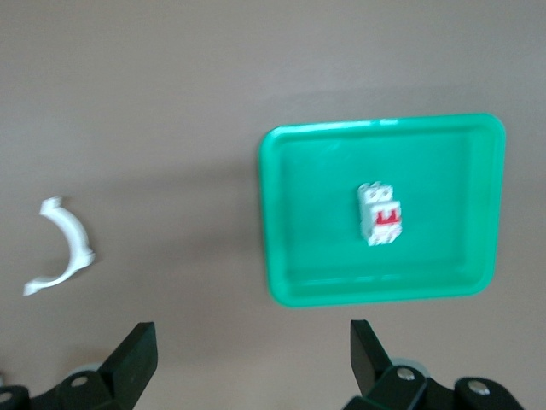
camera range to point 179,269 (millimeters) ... 502
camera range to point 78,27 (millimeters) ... 428
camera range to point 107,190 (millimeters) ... 474
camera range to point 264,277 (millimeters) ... 507
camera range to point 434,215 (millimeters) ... 488
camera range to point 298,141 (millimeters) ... 462
